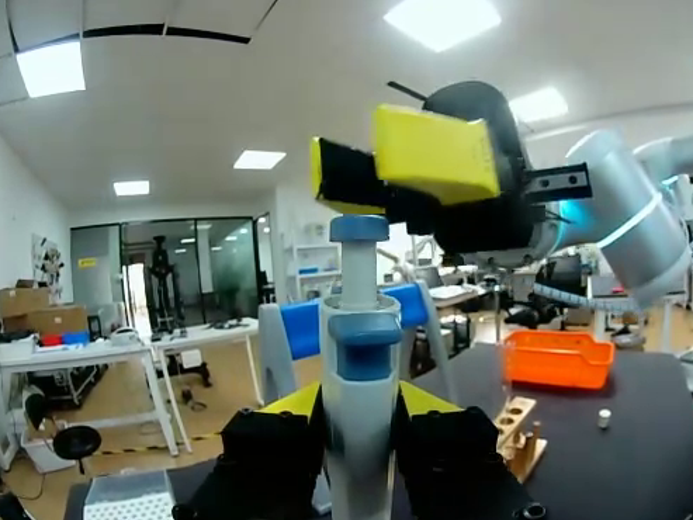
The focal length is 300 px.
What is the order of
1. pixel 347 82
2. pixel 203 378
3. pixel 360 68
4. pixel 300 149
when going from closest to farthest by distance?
1. pixel 360 68
2. pixel 347 82
3. pixel 203 378
4. pixel 300 149

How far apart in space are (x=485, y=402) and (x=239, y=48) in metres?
2.348

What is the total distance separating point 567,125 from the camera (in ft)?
8.976

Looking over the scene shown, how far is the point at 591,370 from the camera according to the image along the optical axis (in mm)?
438

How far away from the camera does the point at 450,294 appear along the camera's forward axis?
2337mm

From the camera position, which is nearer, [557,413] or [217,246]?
[557,413]

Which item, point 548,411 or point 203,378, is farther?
point 203,378

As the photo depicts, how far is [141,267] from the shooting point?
471.8 cm

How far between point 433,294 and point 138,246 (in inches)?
208.65

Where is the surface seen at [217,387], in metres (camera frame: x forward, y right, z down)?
(2.595, -1.306, 1.255)

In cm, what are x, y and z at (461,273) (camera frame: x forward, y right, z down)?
(543.0, 220.5, 24.6)

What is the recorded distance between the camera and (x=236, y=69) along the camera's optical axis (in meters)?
1.857

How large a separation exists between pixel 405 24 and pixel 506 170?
203.4cm

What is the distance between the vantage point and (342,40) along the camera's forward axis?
5.554ft

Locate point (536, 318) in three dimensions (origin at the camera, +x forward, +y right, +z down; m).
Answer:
(1.891, 1.424, 0.428)

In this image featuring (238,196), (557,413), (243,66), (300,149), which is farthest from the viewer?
(238,196)

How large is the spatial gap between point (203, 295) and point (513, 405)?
235.75 inches

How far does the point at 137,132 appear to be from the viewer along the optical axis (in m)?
2.344

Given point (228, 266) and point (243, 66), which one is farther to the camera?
point (228, 266)

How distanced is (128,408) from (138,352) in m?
1.335

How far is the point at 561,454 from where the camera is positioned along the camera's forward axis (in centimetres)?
28.7

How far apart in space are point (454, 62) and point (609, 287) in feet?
6.909

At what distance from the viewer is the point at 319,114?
9.258 ft
